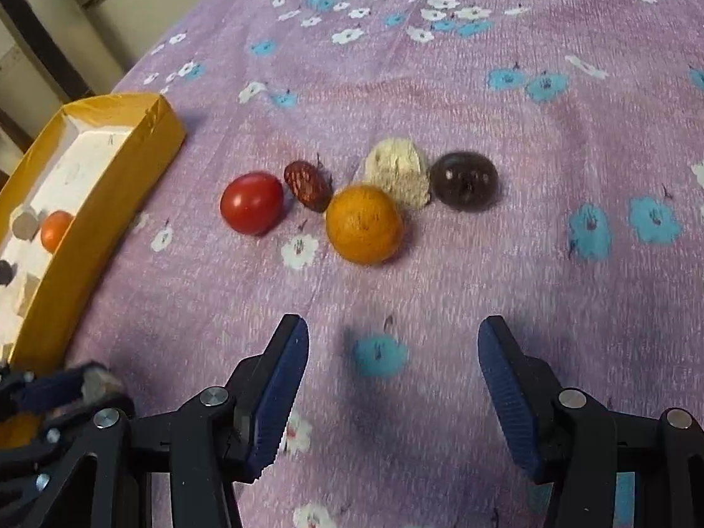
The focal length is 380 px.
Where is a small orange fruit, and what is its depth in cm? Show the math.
Location: (365, 228)
Opposite edges: (346, 188), (380, 262)
Size in the image = √((380 − 346)² + (262 − 188)²) = 81 px
True size ≈ 3.1 cm
Distance from the camera = focal length × true size ÷ size in the image = 380 × 3.1 ÷ 81 = 14.5 cm
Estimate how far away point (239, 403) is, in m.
0.08
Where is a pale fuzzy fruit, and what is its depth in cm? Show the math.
Location: (396, 166)
Opposite edges: (371, 151), (429, 188)
Size in the image = √((429 − 371)² + (188 − 151)²) = 69 px
True size ≈ 2.8 cm
Distance from the camera = focal length × true size ÷ size in the image = 380 × 2.8 ÷ 69 = 15.4 cm
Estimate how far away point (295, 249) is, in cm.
17.2
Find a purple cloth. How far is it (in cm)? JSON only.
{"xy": [656, 101], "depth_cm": 16.6}
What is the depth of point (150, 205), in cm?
22.5
